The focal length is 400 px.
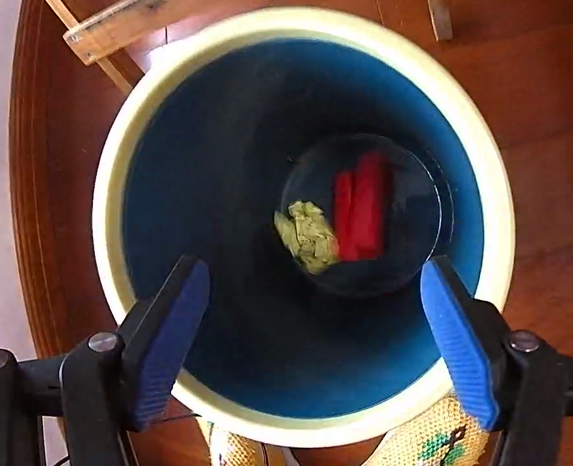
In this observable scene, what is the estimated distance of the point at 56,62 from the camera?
1.988 ft

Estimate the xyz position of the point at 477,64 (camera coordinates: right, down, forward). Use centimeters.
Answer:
(20.7, -17.5, 37.2)

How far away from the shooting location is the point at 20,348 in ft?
1.711

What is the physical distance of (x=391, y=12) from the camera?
0.399 metres

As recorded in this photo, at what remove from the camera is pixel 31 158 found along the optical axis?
1.903 feet

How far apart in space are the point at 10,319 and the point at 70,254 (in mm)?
158

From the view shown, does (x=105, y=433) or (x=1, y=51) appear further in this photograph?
(x=1, y=51)

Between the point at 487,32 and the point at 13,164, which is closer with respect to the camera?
the point at 487,32

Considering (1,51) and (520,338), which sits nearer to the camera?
(520,338)

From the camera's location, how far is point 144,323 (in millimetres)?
83

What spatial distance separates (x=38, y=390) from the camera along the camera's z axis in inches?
2.50

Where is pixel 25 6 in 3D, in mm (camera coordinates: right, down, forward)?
(-494, -379, 535)

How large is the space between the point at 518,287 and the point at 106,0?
2.427 feet

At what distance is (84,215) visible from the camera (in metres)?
0.594

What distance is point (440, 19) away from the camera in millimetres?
340

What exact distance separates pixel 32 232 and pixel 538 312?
0.722 metres

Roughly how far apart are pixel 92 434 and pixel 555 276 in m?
0.445

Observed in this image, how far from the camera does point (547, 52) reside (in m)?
0.338

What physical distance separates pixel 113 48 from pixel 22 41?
1.255 feet

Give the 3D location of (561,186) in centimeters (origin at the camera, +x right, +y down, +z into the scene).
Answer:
(28.9, -3.6, 35.2)

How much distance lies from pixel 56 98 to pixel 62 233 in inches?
9.35

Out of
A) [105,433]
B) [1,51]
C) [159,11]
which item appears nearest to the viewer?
[105,433]

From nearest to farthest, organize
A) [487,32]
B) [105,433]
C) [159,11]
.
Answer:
[105,433], [159,11], [487,32]
